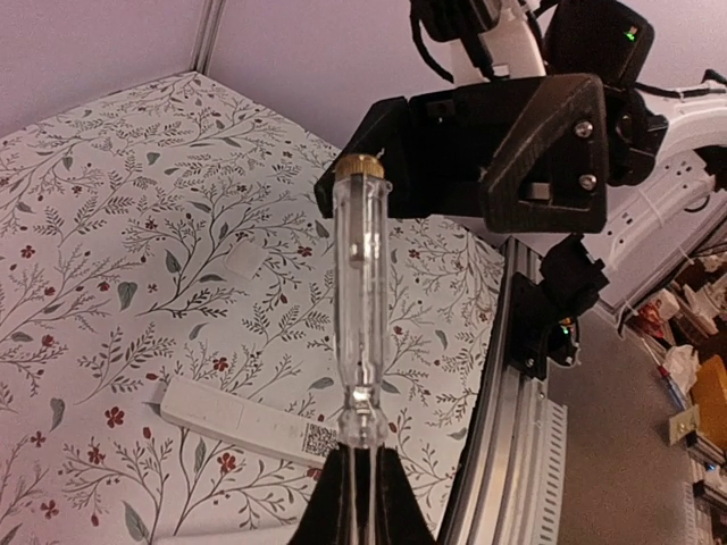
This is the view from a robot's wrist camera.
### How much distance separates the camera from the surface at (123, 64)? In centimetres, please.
52.0 cm.

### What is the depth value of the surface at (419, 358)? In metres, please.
The camera is 0.412 m from the surface at (419, 358).

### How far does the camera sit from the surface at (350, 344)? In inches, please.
3.6 in from the camera.

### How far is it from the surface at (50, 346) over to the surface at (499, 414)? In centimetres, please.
About 45.5 cm, straight-line.

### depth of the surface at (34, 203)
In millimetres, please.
It's 328 mm away.

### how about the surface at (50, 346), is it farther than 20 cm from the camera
yep

